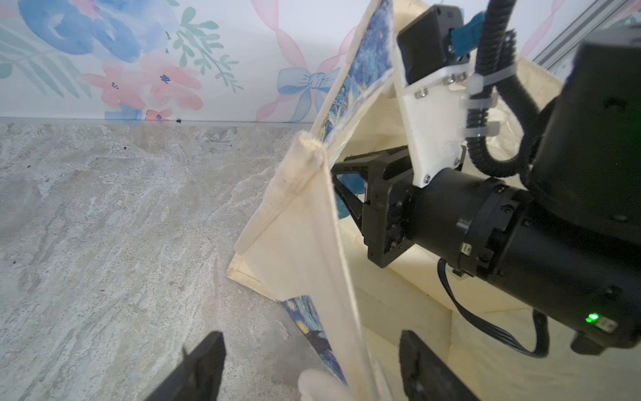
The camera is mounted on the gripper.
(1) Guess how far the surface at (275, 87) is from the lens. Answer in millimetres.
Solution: 422 millimetres.
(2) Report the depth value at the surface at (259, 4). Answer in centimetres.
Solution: 31 centimetres.
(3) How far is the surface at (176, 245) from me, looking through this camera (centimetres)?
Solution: 31 centimetres.
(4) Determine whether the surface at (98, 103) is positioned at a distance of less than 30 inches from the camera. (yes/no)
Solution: Yes.
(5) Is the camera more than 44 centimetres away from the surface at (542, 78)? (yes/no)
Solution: No.
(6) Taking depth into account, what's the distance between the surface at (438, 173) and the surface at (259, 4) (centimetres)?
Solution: 31 centimetres.
